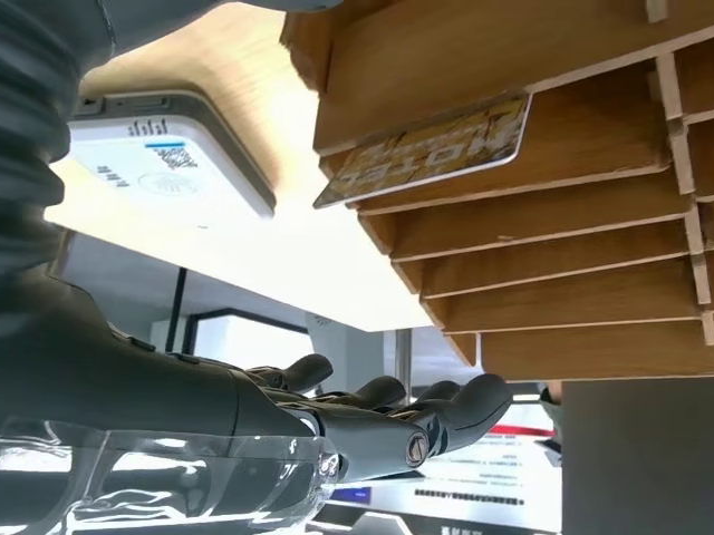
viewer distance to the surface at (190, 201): 31.4 centimeters.
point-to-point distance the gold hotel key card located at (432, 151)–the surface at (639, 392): 19.9 centimeters.
